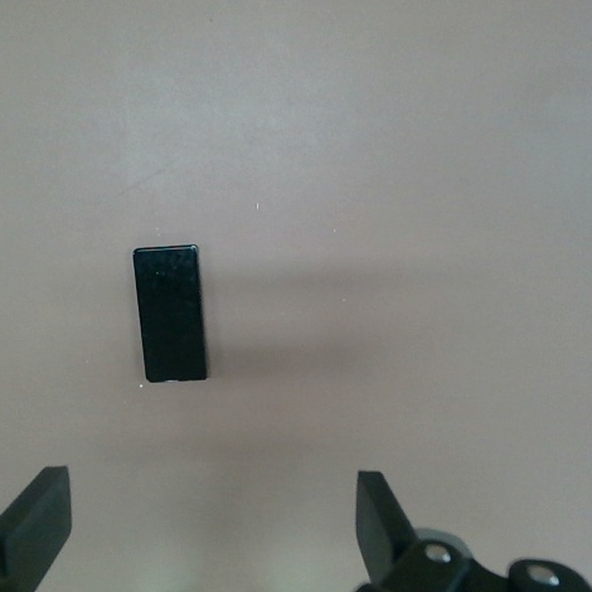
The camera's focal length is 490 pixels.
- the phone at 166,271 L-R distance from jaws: left 7.8 cm
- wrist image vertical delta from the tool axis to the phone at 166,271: up 5.2 cm
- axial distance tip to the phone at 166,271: 39.1 cm
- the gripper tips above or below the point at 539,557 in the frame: above
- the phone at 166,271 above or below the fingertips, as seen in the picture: above
